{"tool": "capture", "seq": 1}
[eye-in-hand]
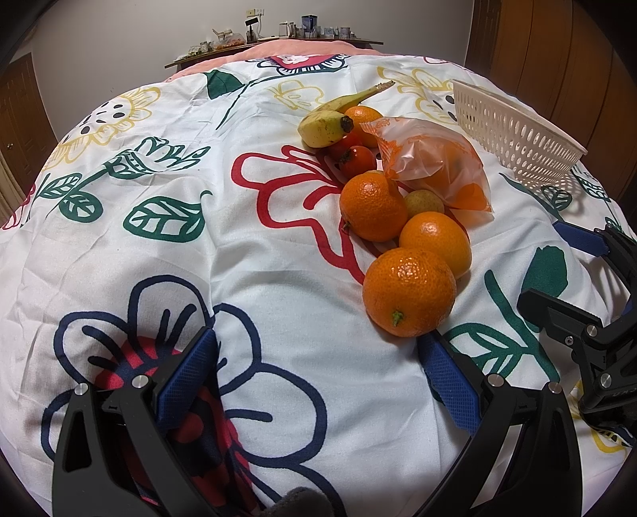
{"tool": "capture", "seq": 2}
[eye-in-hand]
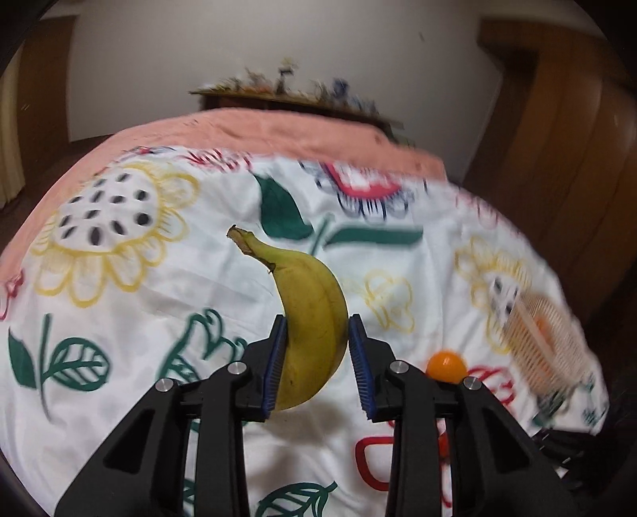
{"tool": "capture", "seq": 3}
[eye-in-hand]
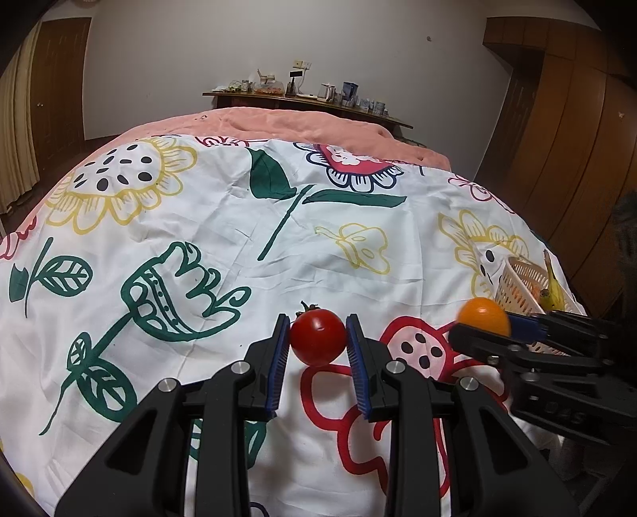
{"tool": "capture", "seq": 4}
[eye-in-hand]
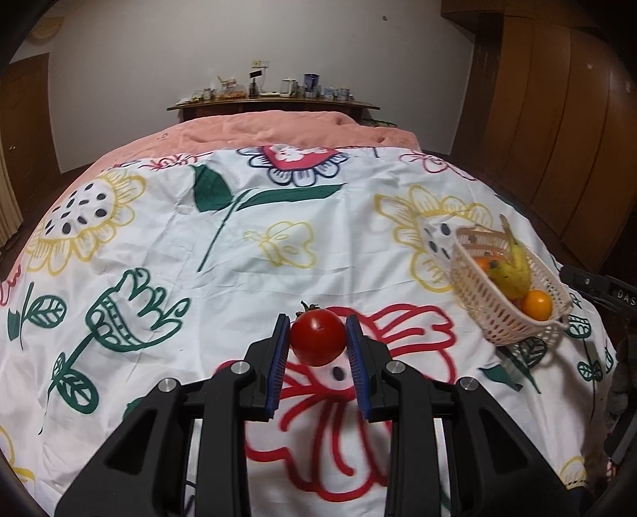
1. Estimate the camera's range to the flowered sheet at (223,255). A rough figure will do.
10 inches.
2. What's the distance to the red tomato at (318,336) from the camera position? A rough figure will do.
4 inches.
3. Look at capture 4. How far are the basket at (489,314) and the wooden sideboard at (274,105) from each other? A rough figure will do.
93 inches.
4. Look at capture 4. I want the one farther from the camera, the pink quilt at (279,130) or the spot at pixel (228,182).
The pink quilt at (279,130).
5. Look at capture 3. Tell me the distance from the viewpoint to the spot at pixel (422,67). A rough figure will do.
74 inches.
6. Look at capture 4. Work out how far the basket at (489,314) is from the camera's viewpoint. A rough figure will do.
7 inches.
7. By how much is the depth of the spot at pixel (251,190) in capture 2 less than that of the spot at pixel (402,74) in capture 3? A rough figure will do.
65 inches.
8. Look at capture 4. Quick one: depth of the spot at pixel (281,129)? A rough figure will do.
26 inches.
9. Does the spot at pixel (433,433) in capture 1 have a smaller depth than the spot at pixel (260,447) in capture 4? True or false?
True.
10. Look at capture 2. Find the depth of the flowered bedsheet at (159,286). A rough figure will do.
7 inches.
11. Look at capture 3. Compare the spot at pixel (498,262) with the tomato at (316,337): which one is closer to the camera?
The tomato at (316,337).
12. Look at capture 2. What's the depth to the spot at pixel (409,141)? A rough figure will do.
100 inches.
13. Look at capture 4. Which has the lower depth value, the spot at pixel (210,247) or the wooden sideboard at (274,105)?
The spot at pixel (210,247).
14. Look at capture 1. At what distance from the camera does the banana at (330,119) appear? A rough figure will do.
5 inches.
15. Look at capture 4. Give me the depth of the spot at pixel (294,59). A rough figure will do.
74 inches.
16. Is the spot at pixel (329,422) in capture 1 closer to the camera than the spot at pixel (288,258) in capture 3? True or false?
True.
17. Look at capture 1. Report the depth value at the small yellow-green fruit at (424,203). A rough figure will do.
5 inches.
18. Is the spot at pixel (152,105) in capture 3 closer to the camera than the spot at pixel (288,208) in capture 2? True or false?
False.
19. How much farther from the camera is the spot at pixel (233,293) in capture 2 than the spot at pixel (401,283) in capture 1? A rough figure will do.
6 inches.
